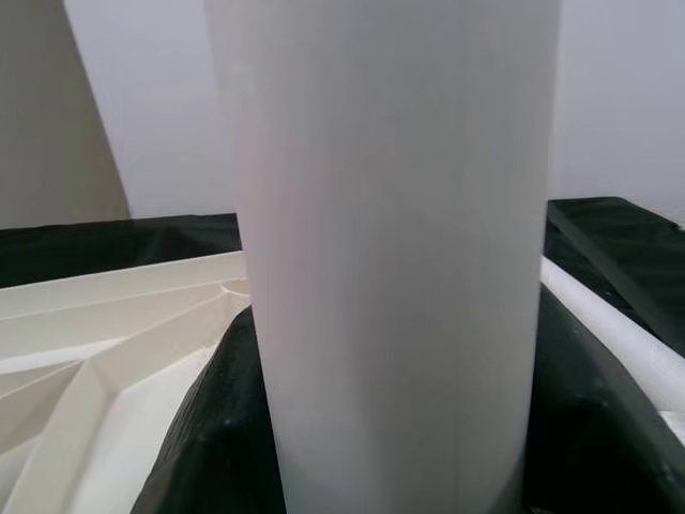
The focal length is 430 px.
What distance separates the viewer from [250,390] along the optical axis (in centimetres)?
6.0

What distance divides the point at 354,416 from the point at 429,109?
0.128 ft

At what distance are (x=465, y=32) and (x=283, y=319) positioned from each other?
41 millimetres

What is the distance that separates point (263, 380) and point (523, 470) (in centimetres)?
3.9

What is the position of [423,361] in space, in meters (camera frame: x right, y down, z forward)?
(0.010, 0.014, 0.054)

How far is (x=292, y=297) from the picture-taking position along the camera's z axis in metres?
0.056

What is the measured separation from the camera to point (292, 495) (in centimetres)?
6.2

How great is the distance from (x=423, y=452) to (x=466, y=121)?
42mm

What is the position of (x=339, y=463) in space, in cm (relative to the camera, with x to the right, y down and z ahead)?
(0.0, 2.7, 5.6)

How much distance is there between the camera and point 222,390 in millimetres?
60

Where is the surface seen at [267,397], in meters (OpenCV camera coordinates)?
(-0.011, 0.021, 0.062)

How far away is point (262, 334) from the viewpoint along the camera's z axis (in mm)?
59

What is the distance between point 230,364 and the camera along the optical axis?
0.064 meters

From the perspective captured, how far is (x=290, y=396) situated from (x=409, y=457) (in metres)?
0.017

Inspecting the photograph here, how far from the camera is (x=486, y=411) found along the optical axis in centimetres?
5.5

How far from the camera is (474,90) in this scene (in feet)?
0.179

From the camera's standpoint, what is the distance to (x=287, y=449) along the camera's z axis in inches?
2.38
